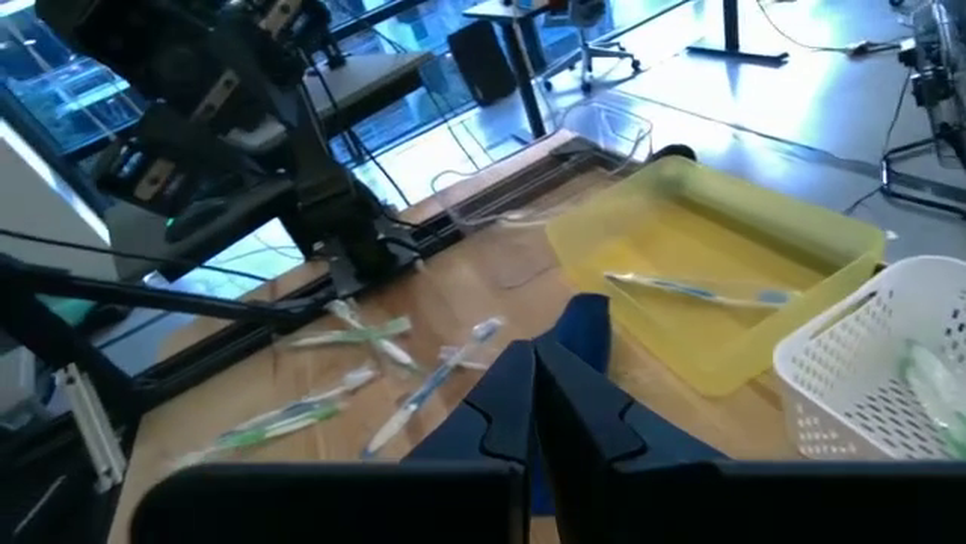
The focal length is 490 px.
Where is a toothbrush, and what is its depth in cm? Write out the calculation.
Location: (485, 331)
Opposite edges: (361, 455), (497, 318)
Apparent size = √((497 - 361)² + (455 - 318)²) = 193 px
Real size ≈ 19.6 cm
Distance = focal length · real size / apparent size = 490 · 19.6 / 193 = 49.8 cm
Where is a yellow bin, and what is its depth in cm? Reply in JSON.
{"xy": [686, 225], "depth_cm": 56.3}
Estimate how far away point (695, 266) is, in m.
0.51
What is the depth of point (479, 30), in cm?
330.9
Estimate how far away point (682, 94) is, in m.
2.85
